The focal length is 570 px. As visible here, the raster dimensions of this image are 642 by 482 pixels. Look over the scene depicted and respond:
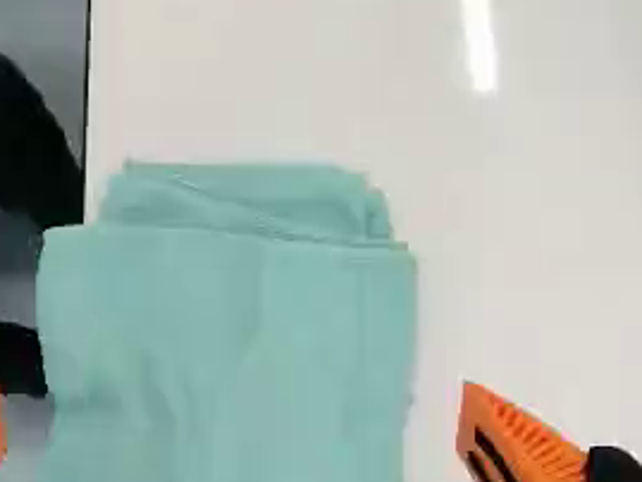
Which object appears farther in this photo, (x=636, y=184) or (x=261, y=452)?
(x=636, y=184)

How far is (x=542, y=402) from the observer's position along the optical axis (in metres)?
0.303

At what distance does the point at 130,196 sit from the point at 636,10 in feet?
1.043

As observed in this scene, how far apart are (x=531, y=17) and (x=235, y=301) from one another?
246 mm

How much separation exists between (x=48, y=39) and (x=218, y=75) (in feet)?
3.470

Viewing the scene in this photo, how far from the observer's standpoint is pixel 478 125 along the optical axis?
0.344 meters

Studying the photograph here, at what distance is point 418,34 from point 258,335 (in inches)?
8.00

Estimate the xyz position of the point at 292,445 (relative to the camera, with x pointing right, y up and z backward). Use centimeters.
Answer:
(-1.4, -9.8, -26.8)

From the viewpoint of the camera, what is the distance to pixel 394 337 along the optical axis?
28.9 centimetres

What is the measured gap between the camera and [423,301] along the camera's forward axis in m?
0.309

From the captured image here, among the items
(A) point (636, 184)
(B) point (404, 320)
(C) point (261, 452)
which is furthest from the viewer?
(A) point (636, 184)

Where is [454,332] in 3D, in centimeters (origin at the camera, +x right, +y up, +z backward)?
(6.7, -4.8, -30.6)

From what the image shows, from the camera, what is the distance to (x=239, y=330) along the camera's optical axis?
278 millimetres

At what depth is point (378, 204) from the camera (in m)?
0.319

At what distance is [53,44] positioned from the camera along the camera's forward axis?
3.862 ft

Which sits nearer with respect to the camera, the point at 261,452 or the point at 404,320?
the point at 261,452

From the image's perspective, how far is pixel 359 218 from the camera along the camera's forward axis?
1.030ft

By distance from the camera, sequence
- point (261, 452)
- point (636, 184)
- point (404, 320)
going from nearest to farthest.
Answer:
point (261, 452) < point (404, 320) < point (636, 184)

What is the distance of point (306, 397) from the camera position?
276mm

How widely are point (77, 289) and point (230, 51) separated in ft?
0.541

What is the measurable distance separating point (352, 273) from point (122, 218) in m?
0.122

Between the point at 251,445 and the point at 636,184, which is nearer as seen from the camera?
the point at 251,445

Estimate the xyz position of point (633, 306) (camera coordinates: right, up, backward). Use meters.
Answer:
(0.159, -0.035, -0.325)
